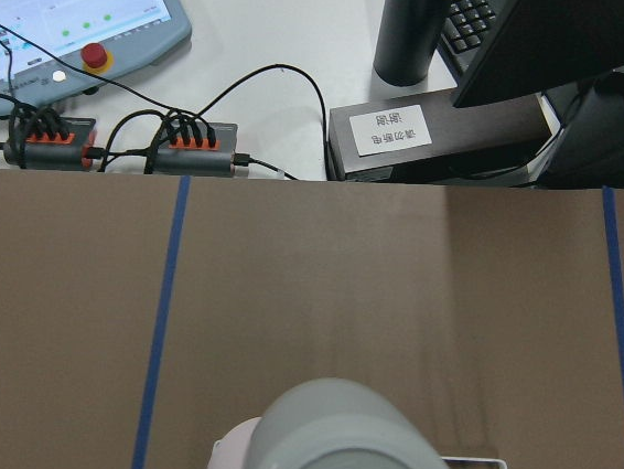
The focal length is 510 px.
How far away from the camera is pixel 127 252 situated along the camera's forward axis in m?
0.47

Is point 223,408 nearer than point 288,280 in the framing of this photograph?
Yes

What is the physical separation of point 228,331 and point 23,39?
485mm

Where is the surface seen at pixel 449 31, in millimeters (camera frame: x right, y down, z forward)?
(175, -260, 652)

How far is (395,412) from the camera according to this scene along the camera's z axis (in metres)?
0.17

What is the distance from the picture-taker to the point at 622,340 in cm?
44.3

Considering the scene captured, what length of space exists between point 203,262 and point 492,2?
20.24 inches

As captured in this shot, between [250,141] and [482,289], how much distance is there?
0.32 meters

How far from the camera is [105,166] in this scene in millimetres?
554

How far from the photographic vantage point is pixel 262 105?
0.64 m

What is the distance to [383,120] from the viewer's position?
554mm

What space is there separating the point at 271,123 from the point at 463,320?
335mm

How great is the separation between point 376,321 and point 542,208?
0.19 metres

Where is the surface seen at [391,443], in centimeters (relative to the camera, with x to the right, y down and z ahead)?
(2.3, 6.0, 14.8)

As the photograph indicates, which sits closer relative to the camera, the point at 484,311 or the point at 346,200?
the point at 484,311

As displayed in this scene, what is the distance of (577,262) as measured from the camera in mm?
466

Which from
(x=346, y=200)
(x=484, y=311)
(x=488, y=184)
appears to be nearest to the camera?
(x=484, y=311)

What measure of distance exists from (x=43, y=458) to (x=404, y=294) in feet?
1.08

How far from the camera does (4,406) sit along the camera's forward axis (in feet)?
1.39

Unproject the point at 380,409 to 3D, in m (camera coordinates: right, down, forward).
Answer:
(0.022, 0.056, 0.165)

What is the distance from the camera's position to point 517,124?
552 mm

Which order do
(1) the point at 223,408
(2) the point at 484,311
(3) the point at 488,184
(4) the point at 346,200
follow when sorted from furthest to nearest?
(3) the point at 488,184, (4) the point at 346,200, (2) the point at 484,311, (1) the point at 223,408

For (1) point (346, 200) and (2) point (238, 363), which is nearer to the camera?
(2) point (238, 363)
